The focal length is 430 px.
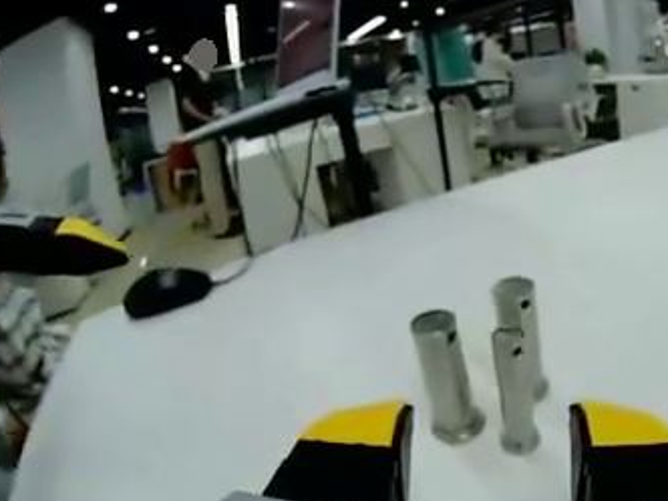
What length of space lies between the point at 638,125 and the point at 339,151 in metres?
2.436

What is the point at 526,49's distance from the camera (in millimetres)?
5064

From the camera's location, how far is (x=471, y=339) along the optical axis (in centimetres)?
25.4

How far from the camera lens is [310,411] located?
0.769 ft

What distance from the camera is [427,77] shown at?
1.721 meters

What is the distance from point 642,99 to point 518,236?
3.190 metres

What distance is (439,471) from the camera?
16.8 centimetres

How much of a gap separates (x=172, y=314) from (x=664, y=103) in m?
3.497

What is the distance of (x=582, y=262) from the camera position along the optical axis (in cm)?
29.7

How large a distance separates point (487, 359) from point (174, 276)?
34.1 centimetres

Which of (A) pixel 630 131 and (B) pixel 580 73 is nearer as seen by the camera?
(B) pixel 580 73

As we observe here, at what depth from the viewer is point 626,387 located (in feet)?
0.549

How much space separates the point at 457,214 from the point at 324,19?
14.54 inches

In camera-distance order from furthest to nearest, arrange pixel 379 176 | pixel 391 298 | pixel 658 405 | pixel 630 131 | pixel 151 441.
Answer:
1. pixel 630 131
2. pixel 379 176
3. pixel 391 298
4. pixel 151 441
5. pixel 658 405

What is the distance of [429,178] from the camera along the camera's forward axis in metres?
2.056

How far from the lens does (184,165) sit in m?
4.135

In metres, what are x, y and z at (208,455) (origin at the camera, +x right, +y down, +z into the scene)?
(-0.080, 0.113, 0.217)

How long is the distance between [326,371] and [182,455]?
0.360ft

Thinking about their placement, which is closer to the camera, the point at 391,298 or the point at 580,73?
the point at 391,298

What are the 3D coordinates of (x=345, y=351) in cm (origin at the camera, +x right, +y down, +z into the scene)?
(0.5, 6.7, 28.3)

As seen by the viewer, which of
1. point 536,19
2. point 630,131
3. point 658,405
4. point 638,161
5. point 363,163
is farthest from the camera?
point 536,19

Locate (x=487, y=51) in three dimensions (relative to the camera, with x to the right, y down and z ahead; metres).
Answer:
(1.254, -1.748, 3.249)

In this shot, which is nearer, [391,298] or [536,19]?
[391,298]
